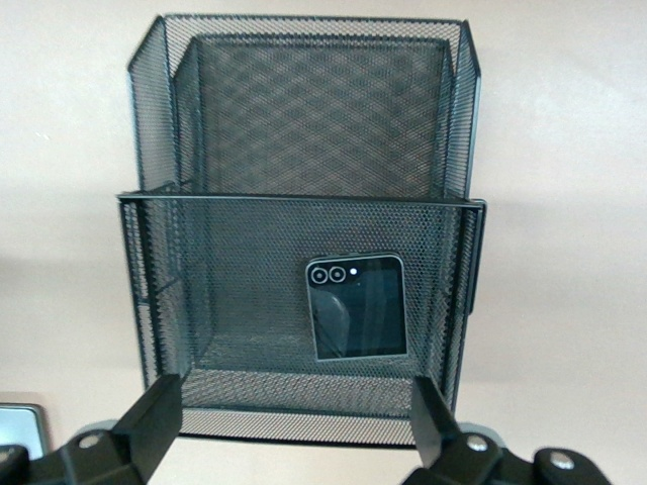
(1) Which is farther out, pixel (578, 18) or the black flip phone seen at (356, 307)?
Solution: pixel (578, 18)
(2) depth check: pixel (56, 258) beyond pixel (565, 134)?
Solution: yes
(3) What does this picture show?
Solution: A robot's gripper is in front of a black wire mesh basket, with a dark folded phone in it, on a pale surface.
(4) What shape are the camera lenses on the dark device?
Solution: Round
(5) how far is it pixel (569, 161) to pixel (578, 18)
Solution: ~0.13m
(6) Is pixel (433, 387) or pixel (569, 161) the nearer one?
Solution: pixel (433, 387)
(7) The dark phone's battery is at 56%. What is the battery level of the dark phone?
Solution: The dark phone's battery is at 56%.
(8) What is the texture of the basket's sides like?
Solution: The sides are a fine wire mesh full of small holes.
